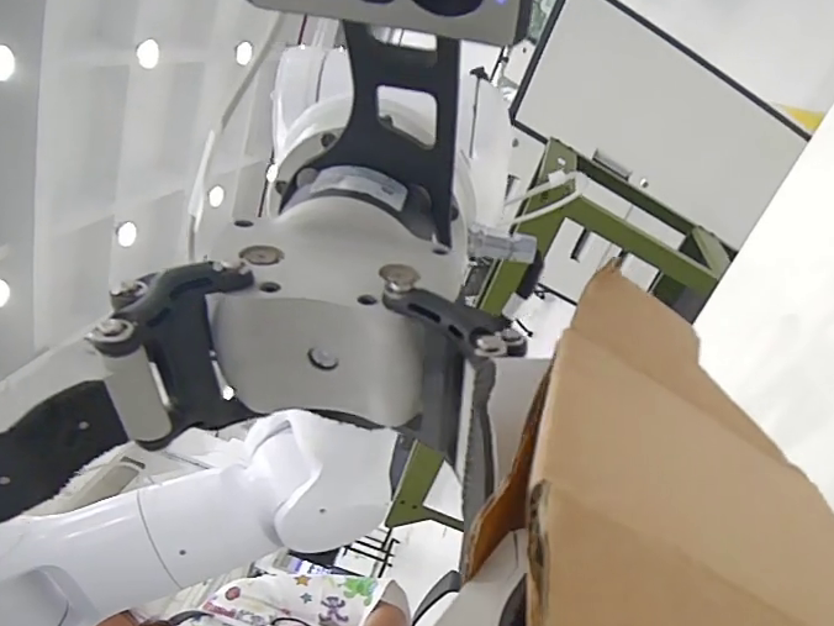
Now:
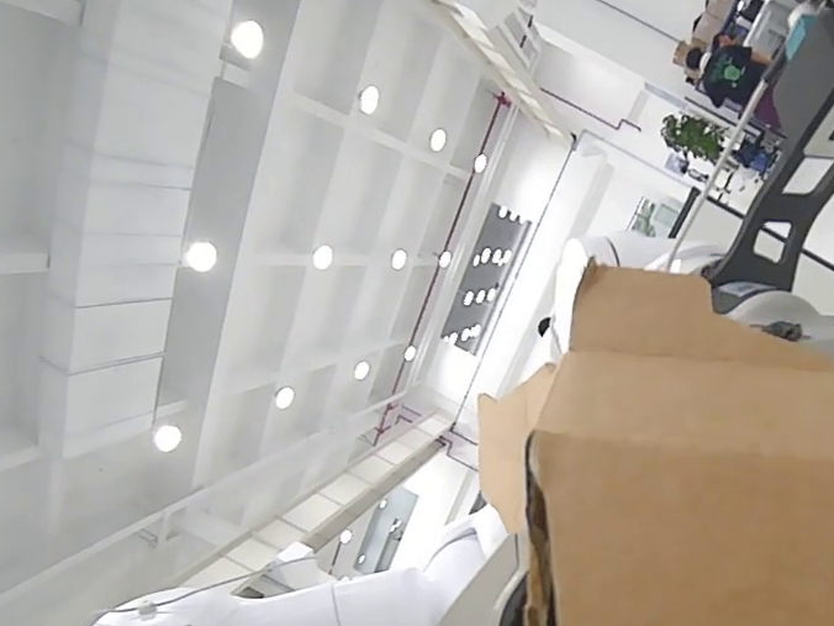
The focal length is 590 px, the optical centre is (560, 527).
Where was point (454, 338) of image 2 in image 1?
hidden
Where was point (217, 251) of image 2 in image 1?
[15, 54]
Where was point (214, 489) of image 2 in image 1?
[62, 349]
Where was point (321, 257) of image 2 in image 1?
[146, 53]
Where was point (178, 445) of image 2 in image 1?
[8, 300]
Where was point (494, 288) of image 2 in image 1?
hidden
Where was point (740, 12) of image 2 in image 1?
out of view
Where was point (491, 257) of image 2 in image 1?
hidden
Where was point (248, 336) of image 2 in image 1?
[69, 160]
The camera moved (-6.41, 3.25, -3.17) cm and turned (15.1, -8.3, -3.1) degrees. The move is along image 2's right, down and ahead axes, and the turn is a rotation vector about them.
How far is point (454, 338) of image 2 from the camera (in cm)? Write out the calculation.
In image 1: hidden, so can't triangulate
Estimated depth: about 717.4 cm
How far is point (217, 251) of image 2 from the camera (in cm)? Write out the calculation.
In image 1: (15, 54)
Lens distortion: too large to triangulate
Estimated depth: about 464.0 cm
